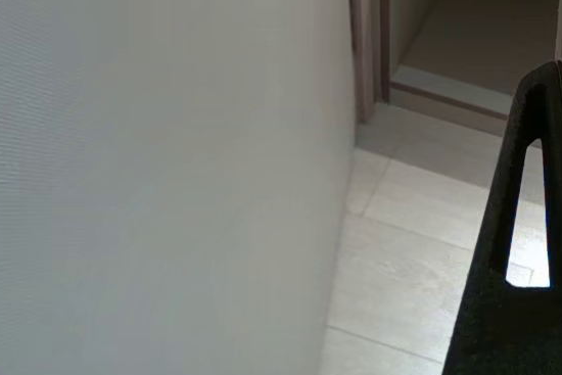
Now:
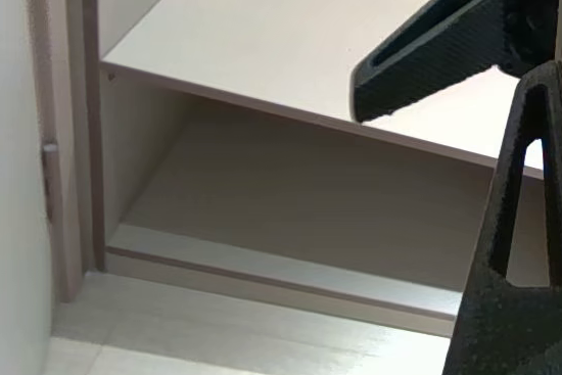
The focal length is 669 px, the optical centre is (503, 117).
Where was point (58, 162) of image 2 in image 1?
[360, 4]
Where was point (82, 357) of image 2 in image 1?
[377, 165]
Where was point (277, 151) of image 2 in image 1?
[523, 11]
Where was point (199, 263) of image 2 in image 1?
[461, 100]
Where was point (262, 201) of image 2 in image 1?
[510, 53]
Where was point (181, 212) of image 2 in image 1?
[446, 58]
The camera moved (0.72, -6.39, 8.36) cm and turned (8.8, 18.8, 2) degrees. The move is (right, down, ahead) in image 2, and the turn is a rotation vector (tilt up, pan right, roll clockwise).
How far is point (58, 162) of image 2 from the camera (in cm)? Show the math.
Same point in image 1: (360, 4)
Lens distortion: small
Corrected for the turn = (360, 4) rotated by (-8.8, -18.8, -2) degrees = (104, 110)
Disparity in y = 110 - 162 = -52 px
Pixels from centre = 110 - 117 = -7 px
Depth = (focal length × move down - pixels from centre × move ahead) / disparity = (669 × (-6.39) - (-7) × 8.36) / (-52) = (-4274.91 - (-58.52)) / (-52) = -4216.39 / (-52) = 81.1 cm
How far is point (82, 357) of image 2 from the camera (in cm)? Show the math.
Same point in image 1: (377, 165)
Lens distortion: small
Corrected for the turn = (377, 165) rotated by (-8.8, -18.8, -2) degrees = (122, 294)
Disparity in y = 294 - 357 = -63 px
Pixels from centre = 294 - 117 = 177 px
Depth = (focal length × move down - pixels from centre × move ahead) / disparity = (669 × (-6.39) - 177 × 8.36) / (-63) = (-4274.91 - 1479.72) / (-63) = -5754.63 / (-63) = 91.3 cm
